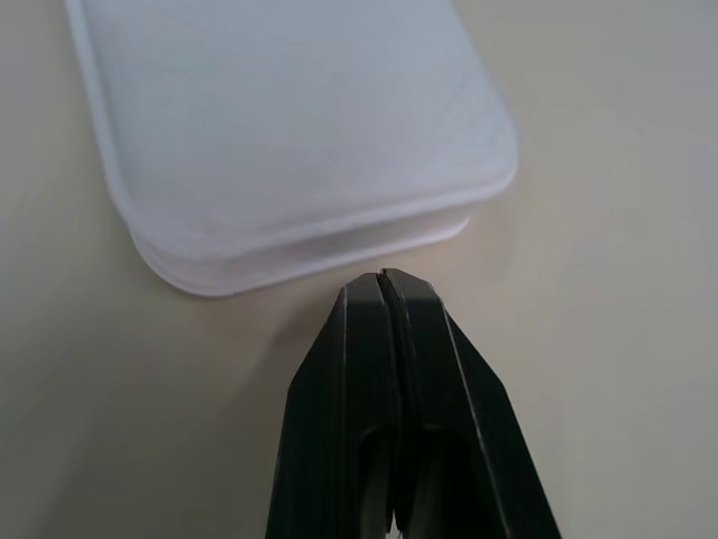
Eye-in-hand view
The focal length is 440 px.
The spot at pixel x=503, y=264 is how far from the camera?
Looks like 11.1 centimetres.

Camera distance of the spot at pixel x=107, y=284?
Estimated at 8.7 centimetres.

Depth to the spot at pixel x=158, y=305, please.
8.9 centimetres, roughly.

